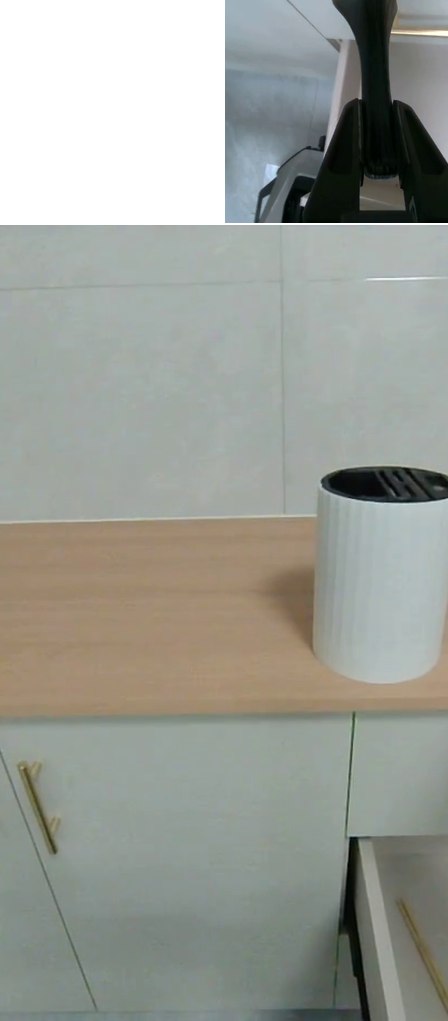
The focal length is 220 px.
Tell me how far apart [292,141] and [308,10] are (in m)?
0.910

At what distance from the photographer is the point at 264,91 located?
1.206 metres

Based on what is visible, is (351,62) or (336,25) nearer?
(336,25)

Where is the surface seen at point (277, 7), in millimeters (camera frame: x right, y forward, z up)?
(-77, 297, 136)

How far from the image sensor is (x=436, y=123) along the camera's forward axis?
0.547 metres

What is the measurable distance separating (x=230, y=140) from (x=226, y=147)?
4.8 centimetres

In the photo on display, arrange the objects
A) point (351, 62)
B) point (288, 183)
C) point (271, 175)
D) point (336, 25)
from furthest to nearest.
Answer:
1. point (271, 175)
2. point (288, 183)
3. point (351, 62)
4. point (336, 25)

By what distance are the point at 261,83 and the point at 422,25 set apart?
1057 mm

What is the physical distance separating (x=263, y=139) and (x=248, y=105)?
8.13 inches

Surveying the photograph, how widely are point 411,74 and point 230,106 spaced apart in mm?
1049

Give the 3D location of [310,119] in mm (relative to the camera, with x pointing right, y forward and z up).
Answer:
(-124, 1107, -39)

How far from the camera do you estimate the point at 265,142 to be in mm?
1193

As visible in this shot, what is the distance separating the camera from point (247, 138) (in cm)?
123.4

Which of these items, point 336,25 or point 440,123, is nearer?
point 336,25

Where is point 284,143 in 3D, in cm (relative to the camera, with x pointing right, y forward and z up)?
(-26.1, 115.2, -16.4)

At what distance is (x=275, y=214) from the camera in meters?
0.795

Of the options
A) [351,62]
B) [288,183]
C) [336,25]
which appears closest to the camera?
[336,25]

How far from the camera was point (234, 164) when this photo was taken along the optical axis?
4.135ft

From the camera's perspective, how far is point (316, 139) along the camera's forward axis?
3.561 feet

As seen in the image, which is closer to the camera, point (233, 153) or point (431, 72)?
point (431, 72)

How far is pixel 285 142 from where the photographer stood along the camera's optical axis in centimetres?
114.9

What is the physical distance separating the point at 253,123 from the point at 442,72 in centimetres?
100.1

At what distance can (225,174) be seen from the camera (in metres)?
1.281
